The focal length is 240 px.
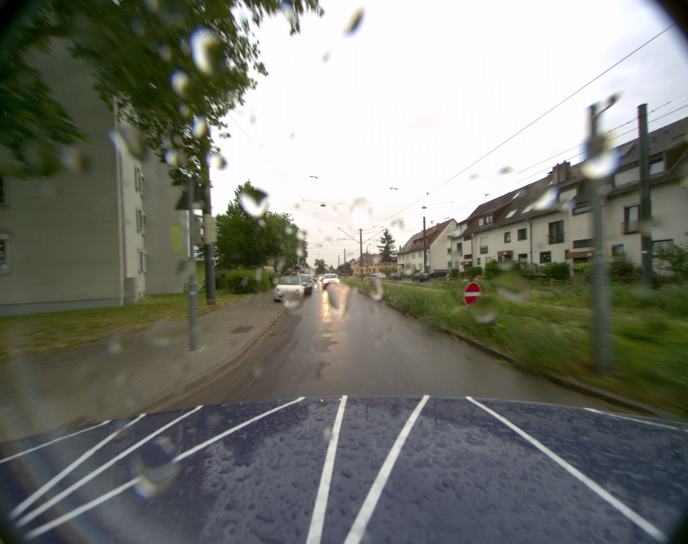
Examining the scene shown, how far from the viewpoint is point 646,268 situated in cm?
1407

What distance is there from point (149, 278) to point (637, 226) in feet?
114

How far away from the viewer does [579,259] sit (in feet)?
67.5

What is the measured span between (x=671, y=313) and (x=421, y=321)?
24.3ft

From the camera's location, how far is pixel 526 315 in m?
8.00

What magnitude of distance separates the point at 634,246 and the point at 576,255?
3142 millimetres

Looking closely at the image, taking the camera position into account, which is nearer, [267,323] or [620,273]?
[267,323]

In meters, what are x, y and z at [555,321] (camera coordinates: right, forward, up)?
(6.47, 7.43, -1.43)

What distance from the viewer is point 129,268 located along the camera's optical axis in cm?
1320

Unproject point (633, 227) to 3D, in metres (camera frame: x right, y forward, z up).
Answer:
(20.87, 17.46, 3.38)

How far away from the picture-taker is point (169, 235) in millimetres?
17866

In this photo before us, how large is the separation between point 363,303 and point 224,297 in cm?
940

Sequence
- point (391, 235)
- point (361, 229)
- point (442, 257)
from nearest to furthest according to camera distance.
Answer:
point (361, 229) → point (442, 257) → point (391, 235)

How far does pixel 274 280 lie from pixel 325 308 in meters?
16.4

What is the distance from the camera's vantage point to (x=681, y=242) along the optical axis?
14959 mm

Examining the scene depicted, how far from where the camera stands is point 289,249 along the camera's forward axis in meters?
54.4

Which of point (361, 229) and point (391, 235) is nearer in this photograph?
point (361, 229)

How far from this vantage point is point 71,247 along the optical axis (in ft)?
34.7

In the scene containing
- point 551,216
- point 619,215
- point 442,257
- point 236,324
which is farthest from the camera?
point 442,257

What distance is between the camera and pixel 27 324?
825cm

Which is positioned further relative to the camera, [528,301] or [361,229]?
[361,229]

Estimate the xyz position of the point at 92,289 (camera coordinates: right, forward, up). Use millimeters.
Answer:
(-11445, 10923, -664)

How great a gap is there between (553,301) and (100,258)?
20571mm
